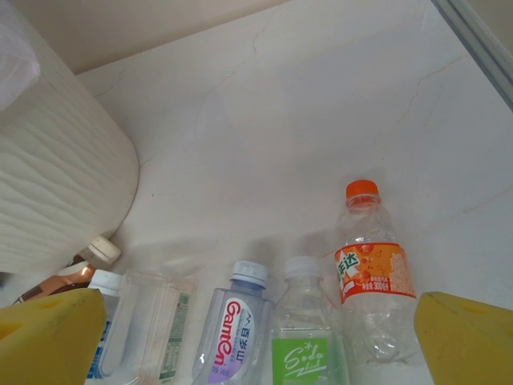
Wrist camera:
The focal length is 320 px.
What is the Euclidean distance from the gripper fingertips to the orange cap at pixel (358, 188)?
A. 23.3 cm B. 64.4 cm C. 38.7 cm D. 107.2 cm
A. 23.3 cm
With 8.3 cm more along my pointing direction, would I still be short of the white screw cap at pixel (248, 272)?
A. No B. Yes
B. Yes
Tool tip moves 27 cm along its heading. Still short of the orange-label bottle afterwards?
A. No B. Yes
A. No
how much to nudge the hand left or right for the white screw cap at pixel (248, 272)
0.8 cm to the left
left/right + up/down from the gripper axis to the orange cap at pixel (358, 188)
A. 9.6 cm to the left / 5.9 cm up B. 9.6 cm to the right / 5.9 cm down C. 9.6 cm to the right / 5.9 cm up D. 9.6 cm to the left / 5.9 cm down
B. 9.6 cm to the right / 5.9 cm down
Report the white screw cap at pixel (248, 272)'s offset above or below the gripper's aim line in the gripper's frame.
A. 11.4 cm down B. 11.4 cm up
A. 11.4 cm down
